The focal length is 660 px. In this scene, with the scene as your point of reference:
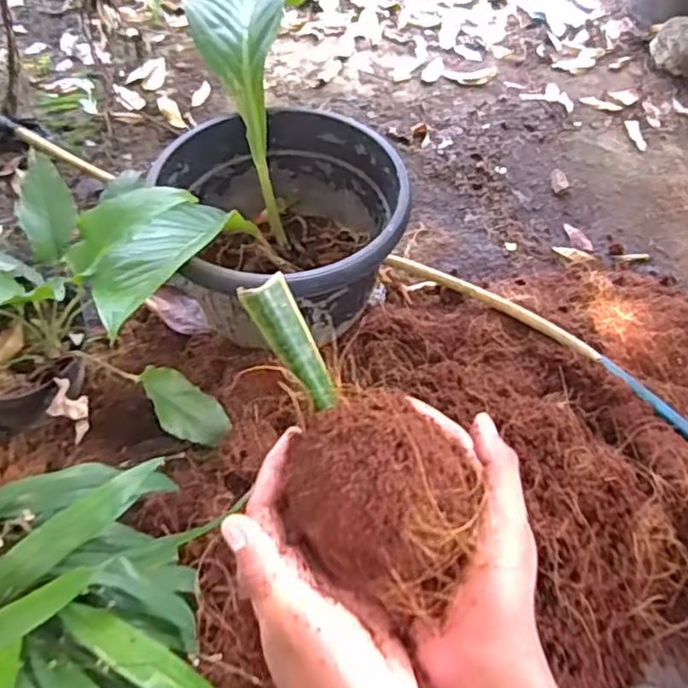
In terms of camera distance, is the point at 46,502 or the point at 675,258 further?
the point at 675,258

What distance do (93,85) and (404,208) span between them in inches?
33.80

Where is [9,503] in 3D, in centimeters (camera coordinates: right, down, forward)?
(-28.8, 12.9, 65.3)

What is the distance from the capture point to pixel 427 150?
4.089 feet

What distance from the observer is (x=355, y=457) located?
35.3 cm

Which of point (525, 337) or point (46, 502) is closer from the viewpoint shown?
point (46, 502)

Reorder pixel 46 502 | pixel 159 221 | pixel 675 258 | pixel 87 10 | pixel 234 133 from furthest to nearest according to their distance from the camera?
pixel 87 10, pixel 675 258, pixel 234 133, pixel 159 221, pixel 46 502

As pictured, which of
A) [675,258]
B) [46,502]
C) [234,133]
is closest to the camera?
[46,502]

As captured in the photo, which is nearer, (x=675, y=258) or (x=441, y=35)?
(x=675, y=258)

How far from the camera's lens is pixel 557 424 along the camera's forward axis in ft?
2.609

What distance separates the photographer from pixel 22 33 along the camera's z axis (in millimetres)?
1462

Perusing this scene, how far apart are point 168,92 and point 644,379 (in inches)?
41.86

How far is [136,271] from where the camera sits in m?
0.741

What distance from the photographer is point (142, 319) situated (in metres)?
0.994

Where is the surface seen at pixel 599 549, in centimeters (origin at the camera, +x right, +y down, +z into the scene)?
(28.8, 22.0, 76.3)

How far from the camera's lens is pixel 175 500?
33.09 inches

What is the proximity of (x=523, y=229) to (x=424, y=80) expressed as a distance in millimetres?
493

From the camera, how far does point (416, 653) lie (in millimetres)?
392

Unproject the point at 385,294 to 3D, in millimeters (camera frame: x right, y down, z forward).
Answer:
(70, -84, 1037)

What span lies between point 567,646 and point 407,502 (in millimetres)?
496

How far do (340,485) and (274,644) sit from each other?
72 mm

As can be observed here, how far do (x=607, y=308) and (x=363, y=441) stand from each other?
732 millimetres

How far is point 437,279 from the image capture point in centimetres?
103.0
